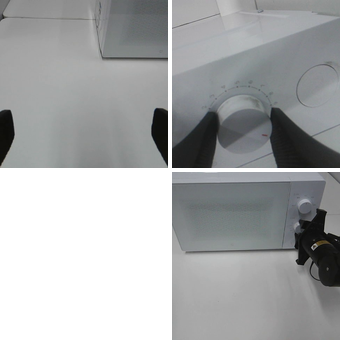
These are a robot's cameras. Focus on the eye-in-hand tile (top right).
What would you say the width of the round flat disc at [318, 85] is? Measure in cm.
approx. 3.5 cm
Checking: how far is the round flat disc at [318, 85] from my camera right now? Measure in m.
approx. 0.133 m
